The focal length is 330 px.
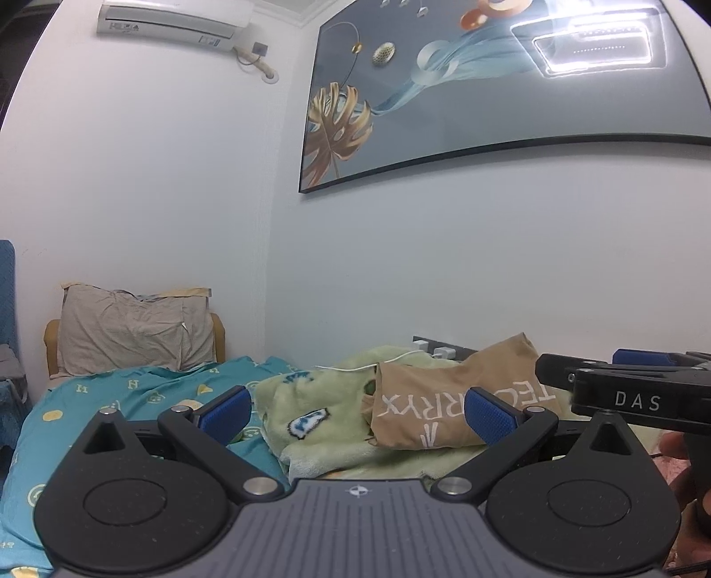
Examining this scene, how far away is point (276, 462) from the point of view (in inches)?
27.14

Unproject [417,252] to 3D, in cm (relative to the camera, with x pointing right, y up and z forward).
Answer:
(17.2, 17.0, 96.2)

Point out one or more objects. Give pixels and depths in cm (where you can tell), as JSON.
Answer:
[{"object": "pale green blanket", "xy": [310, 400], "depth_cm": 62.1}, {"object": "teal patterned sheet", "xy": [111, 400], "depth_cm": 77.6}, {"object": "white cable", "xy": [369, 366]}, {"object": "grey pillow", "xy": [133, 334], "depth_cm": 105.8}, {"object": "tan shirt", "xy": [449, 408], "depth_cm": 44.5}]

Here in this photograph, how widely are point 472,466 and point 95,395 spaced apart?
113.9 cm

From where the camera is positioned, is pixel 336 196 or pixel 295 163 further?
pixel 295 163

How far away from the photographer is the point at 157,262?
1.280 meters

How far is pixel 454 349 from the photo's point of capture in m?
0.848

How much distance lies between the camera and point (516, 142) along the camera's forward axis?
675mm

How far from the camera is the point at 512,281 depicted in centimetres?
74.3

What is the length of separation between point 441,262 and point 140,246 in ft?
4.093

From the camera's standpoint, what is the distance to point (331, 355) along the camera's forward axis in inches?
50.30

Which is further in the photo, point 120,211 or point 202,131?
point 202,131

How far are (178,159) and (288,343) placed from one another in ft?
3.373

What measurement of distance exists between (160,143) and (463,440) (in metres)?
1.632

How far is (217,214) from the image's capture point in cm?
144.0

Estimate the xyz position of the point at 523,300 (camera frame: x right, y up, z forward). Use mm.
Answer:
(391, 22, 721)

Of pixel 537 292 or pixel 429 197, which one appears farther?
pixel 429 197

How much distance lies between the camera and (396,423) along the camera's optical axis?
1.424 ft
